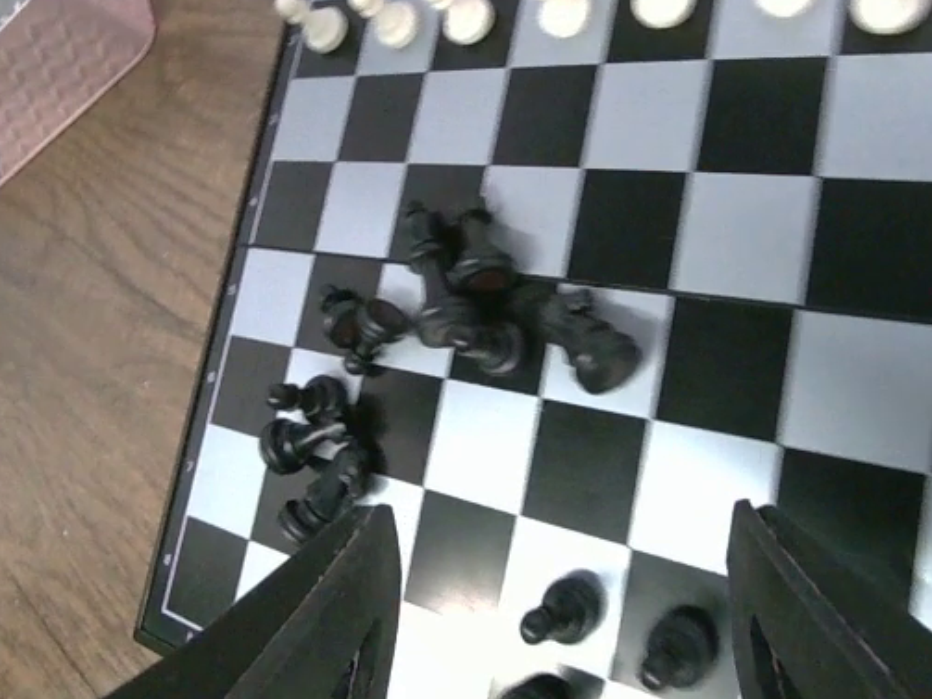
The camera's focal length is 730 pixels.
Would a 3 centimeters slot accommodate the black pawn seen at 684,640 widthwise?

yep

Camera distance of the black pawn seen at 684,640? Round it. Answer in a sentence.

From the lens, the black pawn seen at 684,640 is about 16 centimeters away.

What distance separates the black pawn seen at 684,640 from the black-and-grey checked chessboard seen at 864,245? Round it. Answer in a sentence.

The black-and-grey checked chessboard seen at 864,245 lies at a distance from the black pawn seen at 684,640 of about 10 centimeters.

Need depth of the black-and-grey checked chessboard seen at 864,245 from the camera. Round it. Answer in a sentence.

The distance between the lens and the black-and-grey checked chessboard seen at 864,245 is 17 centimeters.

